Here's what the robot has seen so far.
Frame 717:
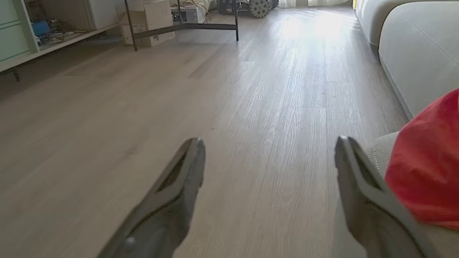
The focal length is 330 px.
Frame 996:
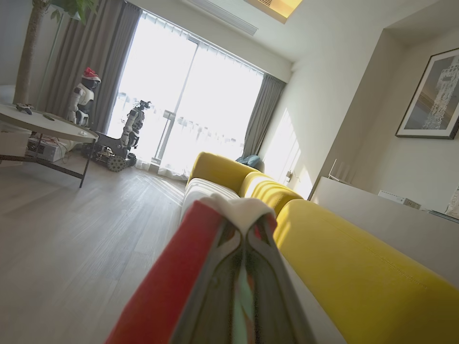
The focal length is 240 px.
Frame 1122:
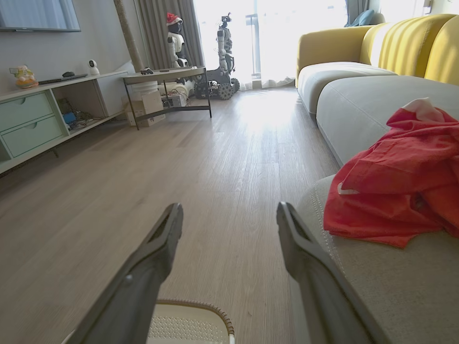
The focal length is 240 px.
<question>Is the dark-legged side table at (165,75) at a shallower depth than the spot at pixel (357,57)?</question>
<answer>yes</answer>
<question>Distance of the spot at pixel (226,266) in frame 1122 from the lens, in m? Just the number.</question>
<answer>0.74</answer>
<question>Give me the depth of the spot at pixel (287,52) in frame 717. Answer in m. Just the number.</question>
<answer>2.01</answer>
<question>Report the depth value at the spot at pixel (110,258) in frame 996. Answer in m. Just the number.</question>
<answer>1.36</answer>
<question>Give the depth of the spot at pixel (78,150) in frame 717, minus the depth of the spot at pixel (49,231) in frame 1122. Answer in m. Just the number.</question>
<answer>0.22</answer>
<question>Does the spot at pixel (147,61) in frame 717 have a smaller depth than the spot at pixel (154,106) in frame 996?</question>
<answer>yes</answer>
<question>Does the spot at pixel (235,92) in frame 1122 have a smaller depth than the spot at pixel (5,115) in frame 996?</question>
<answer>no</answer>
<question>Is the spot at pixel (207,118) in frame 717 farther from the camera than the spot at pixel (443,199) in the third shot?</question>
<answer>yes</answer>
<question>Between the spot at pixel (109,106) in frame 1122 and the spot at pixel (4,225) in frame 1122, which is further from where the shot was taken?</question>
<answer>spot at pixel (109,106) in frame 1122</answer>
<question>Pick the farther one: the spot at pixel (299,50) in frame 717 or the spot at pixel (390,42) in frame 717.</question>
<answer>spot at pixel (299,50) in frame 717</answer>
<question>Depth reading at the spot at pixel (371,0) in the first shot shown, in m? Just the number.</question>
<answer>1.80</answer>
